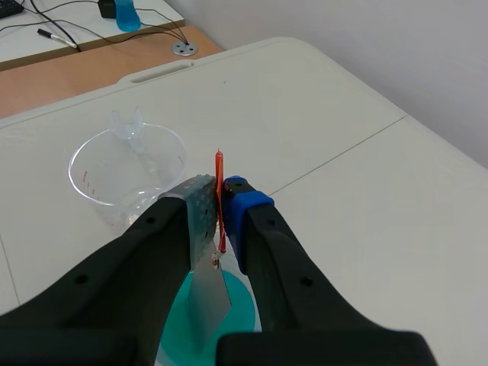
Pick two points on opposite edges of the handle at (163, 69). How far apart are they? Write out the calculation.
Physical span ≈ 12.8 cm
Endpoints: (117, 83), (193, 61)
Apparent span = √((193 − 117)² + (83 − 61)²) = 79 px
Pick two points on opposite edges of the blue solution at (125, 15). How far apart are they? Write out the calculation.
Physical span ≈ 6.2 cm
Endpoints: (116, 16), (137, 15)
Apparent span = √((137 − 116)² + (16 − 15)²) = 21 px
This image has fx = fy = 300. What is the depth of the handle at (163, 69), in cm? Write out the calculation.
Distance = focal length × physical span / apparent span = 300 × 12.8 / 79 = 48.6 cm
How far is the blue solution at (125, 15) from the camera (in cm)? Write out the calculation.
Distance = focal length × physical span / apparent span = 300 × 6.2 / 21 = 88.6 cm
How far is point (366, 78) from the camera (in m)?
0.583
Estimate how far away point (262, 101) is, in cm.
46.0
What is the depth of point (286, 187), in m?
0.370
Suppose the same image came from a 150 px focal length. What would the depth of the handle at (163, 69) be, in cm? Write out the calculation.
Distance = focal length × physical span / apparent span = 150 × 12.8 / 79 = 24.3 cm
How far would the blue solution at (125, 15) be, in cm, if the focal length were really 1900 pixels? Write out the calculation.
Distance = focal length × physical span / apparent span = 1900 × 6.2 / 21 = 561.0 cm
